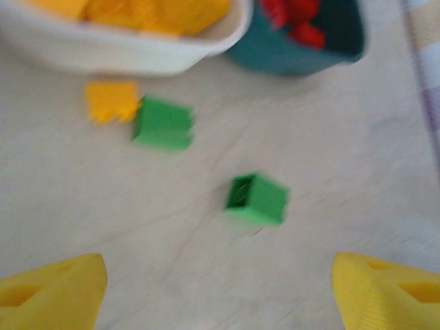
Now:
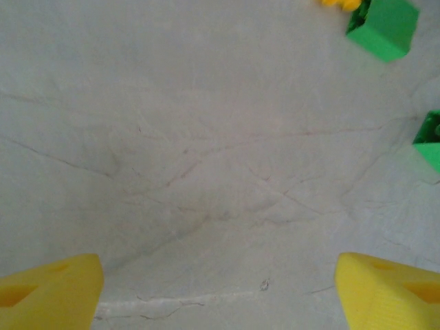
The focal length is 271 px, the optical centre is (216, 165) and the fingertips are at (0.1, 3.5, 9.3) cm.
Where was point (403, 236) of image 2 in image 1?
[236, 290]
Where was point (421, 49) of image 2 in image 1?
[212, 130]
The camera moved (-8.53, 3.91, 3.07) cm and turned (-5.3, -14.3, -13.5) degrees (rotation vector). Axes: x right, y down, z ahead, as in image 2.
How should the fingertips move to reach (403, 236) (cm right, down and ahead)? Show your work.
Match in image 1: (236, 290)
Lens distortion: small
With the camera's turn undone = (236, 290) rotated by (5.3, 14.3, 13.5) degrees = (276, 274)
Parallax in x = 276 - 403 = -127 px
Pixels from centre = 276 - 216 = 60 px
Depth = (focal length · move right - pixels from centre · move ahead) / parallax = (271 · (-8.53) - 60 · 3.07) / (-127) = (-2311.63 - 184.2) / (-127) = -2495.83 / (-127) = 19.7 cm
Right of the camera ≈ 13.9 cm
Down from the camera ≈ 5.2 cm
From the fingertips = (right, down, depth) - fingertips = (13.9, 5.2, 19.7) - (0.1, 3.5, 9.3) = (13.8, 1.7, 10.4) cm
Between the fingers? no
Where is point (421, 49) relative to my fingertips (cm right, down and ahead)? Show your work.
Match in image 1: (212, 130)
Lens distortion: small
With the camera's turn undone = (212, 130) rotated by (5.3, 14.3, 13.5) degrees = (293, 111)
Parallax in x = 293 - 421 = -128 px
Pixels from centre = 293 - 216 = 77 px
Depth = (focal length · move right - pixels from centre · move ahead) / parallax = (271 · (-8.53) - 77 · 3.07) / (-128) = (-2311.63 - 236.39) / (-128) = -2548.02 / (-128) = 19.9 cm
Right of the camera ≈ 15.3 cm
Down from the camera ≈ -8.6 cm
From the fingertips = (right, down, depth) - fingertips = (15.3, -8.6, 19.9) - (0.1, 3.5, 9.3) = (15.2, -12.1, 10.6) cm
Between the fingers? no
